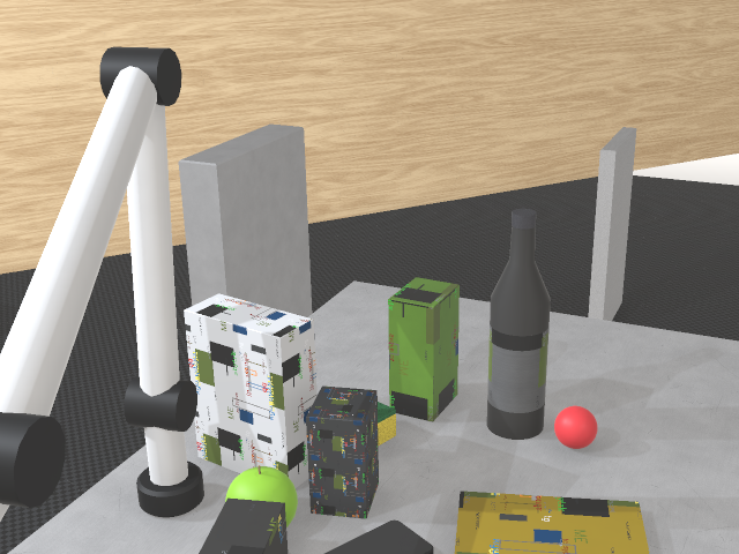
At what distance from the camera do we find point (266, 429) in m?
1.13

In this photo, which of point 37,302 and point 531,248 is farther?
point 531,248

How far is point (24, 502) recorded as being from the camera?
60.0cm

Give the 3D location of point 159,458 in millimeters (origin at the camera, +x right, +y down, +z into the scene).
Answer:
(-239, 208, 1093)

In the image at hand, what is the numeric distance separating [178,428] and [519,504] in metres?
0.39

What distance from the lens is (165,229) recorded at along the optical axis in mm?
1023

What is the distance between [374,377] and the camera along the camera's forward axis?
1.42 metres

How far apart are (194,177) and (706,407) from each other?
1.35 m

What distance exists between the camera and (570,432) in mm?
1199

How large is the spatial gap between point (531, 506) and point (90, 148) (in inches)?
24.21

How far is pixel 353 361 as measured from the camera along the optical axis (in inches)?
57.94

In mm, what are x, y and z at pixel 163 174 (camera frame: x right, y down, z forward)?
(-217, -108, 1007)

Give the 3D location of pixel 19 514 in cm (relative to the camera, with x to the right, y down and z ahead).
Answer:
(-91.8, 62.2, 251.3)

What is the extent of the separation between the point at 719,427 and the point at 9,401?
37.74 inches

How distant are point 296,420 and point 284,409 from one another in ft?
0.10

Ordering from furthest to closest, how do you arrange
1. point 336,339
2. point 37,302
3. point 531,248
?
1. point 336,339
2. point 531,248
3. point 37,302

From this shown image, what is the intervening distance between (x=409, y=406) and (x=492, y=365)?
14.1 cm

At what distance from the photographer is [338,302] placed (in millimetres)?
1689

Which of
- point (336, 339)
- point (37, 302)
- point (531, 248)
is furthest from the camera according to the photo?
point (336, 339)

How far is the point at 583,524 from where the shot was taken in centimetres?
104.6

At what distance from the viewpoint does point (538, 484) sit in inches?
45.45
